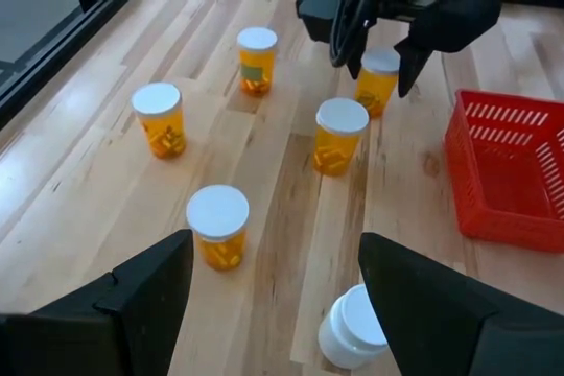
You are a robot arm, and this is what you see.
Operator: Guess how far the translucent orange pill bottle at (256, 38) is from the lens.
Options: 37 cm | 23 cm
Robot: 37 cm
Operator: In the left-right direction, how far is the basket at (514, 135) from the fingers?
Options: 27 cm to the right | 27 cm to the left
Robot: 27 cm to the right
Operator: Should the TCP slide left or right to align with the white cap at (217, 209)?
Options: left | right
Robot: left
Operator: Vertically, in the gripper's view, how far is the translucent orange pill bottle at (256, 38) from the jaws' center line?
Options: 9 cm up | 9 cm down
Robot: 9 cm up
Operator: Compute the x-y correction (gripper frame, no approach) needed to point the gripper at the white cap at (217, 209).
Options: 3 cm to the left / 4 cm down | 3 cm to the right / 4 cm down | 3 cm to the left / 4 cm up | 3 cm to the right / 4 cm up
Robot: 3 cm to the left / 4 cm down
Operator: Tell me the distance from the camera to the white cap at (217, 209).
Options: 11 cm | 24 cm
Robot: 24 cm
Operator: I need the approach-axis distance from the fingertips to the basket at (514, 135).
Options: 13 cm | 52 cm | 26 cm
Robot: 26 cm
